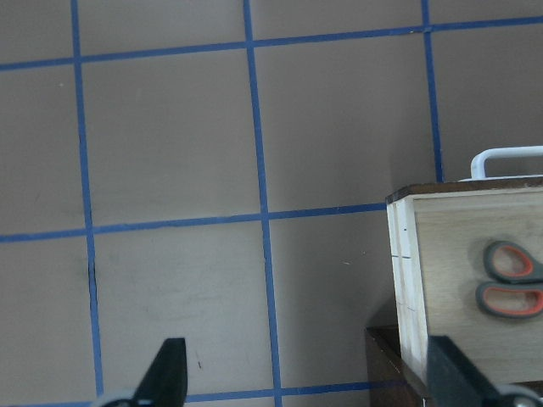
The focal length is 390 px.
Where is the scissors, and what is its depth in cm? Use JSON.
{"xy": [515, 297], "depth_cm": 40.6}
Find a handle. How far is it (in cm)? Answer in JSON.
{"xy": [490, 153], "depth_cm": 39.1}
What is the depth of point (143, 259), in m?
0.540
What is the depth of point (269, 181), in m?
0.541
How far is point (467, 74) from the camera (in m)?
0.540
